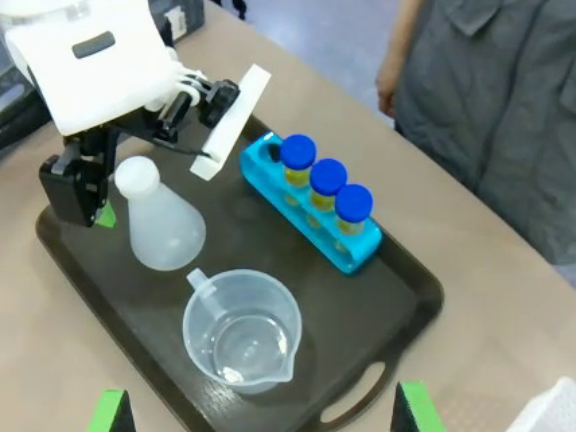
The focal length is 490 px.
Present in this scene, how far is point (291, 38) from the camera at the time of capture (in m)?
1.938

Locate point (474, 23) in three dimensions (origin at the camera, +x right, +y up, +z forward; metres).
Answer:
(0.200, 0.208, 0.472)

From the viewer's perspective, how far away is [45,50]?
203 millimetres

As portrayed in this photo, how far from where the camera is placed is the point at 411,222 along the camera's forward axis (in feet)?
1.806

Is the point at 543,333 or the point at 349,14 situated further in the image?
the point at 349,14

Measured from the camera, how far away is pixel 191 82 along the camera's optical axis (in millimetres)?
273

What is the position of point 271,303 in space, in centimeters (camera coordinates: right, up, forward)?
(-1.4, -7.7, 42.4)

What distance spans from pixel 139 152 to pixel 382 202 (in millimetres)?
303

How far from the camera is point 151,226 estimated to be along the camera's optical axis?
451 mm

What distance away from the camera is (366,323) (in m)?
0.493

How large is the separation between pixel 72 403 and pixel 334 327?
291mm

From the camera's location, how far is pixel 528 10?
0.415 metres

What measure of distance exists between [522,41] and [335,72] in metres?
1.466

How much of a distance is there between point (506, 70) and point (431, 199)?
0.177 metres

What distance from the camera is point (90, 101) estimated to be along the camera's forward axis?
211mm

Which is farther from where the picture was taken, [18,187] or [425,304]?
[18,187]

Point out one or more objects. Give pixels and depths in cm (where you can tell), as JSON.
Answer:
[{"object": "blue tube rack", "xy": [299, 211], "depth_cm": 52.3}, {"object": "black handled tray", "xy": [364, 316], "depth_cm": 49.6}, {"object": "translucent white conical flask", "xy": [163, 214], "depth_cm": 44.7}, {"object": "clear measuring cup", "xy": [240, 331]}]

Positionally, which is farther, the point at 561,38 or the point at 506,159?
the point at 506,159
